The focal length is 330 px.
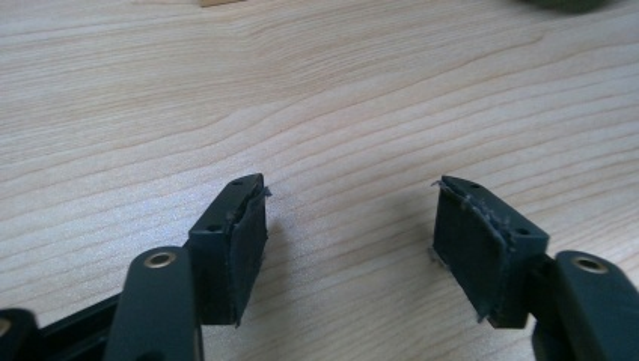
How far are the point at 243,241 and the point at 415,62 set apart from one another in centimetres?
12.2

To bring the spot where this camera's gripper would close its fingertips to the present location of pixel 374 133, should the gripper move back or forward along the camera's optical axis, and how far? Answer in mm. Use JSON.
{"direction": "forward", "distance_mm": 19}

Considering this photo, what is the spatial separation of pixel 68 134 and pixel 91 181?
0.090 feet

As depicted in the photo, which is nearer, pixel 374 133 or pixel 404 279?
pixel 404 279

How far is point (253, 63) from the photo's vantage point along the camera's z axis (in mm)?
152

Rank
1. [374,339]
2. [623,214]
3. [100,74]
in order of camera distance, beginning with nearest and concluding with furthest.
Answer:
[374,339], [623,214], [100,74]

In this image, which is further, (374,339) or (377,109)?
(377,109)

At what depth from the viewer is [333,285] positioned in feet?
0.334

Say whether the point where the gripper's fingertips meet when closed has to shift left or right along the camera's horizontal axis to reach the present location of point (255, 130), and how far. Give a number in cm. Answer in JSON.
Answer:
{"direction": "left", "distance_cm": 3.6}

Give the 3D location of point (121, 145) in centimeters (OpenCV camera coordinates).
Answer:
(-7.8, -1.4, 12.8)

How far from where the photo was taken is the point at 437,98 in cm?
14.2

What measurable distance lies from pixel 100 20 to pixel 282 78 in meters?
0.106

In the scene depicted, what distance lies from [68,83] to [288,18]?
0.351 feet

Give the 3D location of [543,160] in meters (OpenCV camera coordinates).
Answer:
(0.087, -0.008, 0.126)

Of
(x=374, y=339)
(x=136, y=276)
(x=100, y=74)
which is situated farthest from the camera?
(x=100, y=74)

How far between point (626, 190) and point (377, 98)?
0.324ft

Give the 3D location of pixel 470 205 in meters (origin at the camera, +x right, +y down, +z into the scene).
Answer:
(0.036, 0.006, 0.078)

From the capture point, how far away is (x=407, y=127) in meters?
0.134

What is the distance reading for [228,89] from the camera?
0.470 feet

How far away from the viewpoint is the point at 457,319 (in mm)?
97

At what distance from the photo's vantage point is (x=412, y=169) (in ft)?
0.406

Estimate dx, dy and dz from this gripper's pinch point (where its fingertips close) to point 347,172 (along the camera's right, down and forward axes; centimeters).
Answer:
(0.1, -1.1, 0.9)

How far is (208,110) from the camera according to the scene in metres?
0.137

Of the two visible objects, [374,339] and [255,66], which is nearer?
[374,339]

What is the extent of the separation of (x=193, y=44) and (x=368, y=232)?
124 millimetres

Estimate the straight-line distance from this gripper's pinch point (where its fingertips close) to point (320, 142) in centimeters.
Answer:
2.9

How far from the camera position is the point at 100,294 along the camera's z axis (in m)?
0.100
